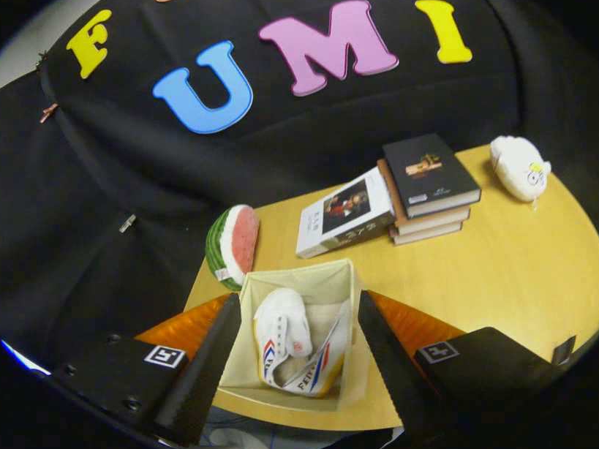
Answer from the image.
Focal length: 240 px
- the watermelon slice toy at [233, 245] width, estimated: 0.134 m
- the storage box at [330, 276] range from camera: 0.371 m
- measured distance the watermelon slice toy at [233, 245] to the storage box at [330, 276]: 0.318 m
